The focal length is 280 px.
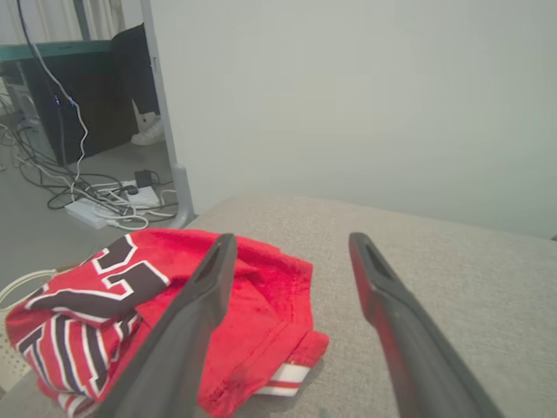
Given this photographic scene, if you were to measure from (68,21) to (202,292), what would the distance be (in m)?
2.916

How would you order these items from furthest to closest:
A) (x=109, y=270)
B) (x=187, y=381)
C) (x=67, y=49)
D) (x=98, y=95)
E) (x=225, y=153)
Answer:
(x=98, y=95)
(x=67, y=49)
(x=225, y=153)
(x=109, y=270)
(x=187, y=381)

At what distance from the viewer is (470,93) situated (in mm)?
512

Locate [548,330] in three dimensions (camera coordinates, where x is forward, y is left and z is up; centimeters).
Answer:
(20.3, -21.8, -9.8)

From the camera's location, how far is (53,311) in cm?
16.6

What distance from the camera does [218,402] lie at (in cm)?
13.3

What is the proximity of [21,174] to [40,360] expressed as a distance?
5.459ft

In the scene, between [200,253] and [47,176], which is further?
[47,176]

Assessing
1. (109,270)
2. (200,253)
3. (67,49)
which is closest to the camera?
(109,270)

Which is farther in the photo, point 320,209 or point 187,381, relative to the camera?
point 320,209

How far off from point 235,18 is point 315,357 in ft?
2.159

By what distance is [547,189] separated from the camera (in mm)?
533

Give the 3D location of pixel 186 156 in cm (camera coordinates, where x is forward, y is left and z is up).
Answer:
(82.5, 25.7, 14.6)

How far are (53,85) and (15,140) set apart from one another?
342 mm

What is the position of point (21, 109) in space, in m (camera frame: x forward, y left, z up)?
(1.311, 1.143, 0.443)

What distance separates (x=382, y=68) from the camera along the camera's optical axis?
21.61 inches

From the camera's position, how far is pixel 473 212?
0.609 meters

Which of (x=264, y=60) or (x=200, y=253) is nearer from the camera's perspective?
(x=200, y=253)

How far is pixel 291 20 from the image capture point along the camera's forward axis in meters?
0.567

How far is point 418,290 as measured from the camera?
0.807 feet

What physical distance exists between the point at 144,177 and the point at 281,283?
113.0 centimetres

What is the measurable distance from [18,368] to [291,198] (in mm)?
514

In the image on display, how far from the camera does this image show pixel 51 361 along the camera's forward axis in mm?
154
